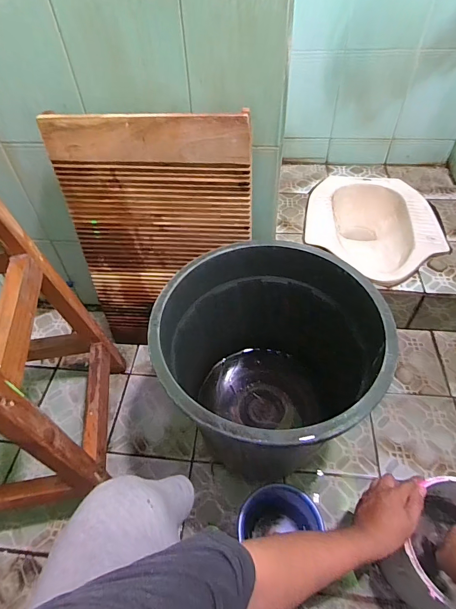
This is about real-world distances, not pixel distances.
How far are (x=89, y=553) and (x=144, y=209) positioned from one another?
0.572 meters

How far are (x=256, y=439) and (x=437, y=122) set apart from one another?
4.006 feet

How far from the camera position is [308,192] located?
3.904 feet

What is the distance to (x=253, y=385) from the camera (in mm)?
895

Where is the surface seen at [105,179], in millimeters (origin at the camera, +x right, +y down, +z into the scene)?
(-235, -241, 699)

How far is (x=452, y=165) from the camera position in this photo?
1.218 meters

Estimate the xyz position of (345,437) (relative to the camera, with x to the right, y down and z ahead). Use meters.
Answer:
(0.273, 0.309, 0.843)

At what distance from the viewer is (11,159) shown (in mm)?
787

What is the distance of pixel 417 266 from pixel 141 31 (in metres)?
0.812

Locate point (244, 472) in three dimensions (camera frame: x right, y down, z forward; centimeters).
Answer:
(3.6, 37.4, 80.9)

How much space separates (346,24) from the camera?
102.6 cm

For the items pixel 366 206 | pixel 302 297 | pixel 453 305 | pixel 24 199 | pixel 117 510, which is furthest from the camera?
pixel 366 206

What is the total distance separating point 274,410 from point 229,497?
214 mm

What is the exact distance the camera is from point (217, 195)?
700mm

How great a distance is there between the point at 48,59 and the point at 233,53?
0.316 metres

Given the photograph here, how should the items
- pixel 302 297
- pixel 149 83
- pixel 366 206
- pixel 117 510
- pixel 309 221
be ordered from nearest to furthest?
1. pixel 117 510
2. pixel 149 83
3. pixel 302 297
4. pixel 309 221
5. pixel 366 206

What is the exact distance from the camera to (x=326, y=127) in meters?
1.216

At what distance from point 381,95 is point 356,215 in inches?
14.60

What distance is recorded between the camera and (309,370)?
0.815 meters

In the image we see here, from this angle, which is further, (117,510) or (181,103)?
(181,103)

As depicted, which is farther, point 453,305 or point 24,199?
point 453,305

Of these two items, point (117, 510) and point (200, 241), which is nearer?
point (117, 510)

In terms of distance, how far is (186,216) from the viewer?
0.734 m
